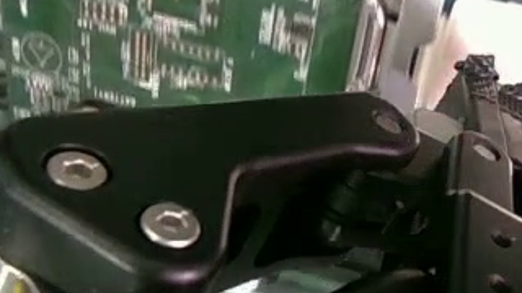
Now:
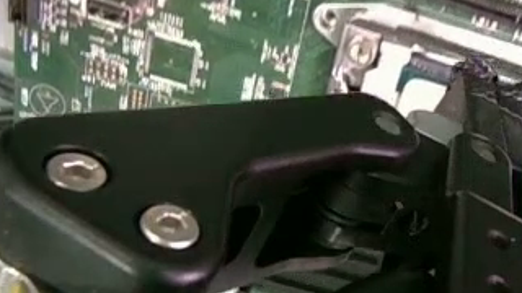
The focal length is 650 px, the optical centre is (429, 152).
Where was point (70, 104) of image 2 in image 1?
[67, 56]
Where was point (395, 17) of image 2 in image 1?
out of view
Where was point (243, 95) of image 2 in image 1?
[261, 32]
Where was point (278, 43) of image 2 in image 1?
out of view
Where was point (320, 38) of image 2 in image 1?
out of view
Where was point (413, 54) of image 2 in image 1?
out of view
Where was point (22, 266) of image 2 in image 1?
on the gripper
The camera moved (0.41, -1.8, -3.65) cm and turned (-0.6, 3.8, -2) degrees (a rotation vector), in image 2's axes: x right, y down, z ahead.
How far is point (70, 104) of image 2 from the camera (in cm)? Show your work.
Match in image 1: (67, 56)
Lens distortion: small
Corrected for the turn = (67, 56) rotated by (0.6, -3.8, 2) degrees = (11, 31)
Shift in y = 31 - 104 = -73 px
Pixels from centre = 31 - 152 = -121 px
Depth = (focal length · move down - pixels from centre · move ahead) / shift = (650 · (-1.8) - (-121) · (-3.65)) / (-73) = (-1170 - 441.65) / (-73) = -1611.65 / (-73) = 22.1 cm
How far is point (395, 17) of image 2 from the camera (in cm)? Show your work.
Match in image 1: out of view, so can't triangulate
Estimated depth ≈ 19.4 cm
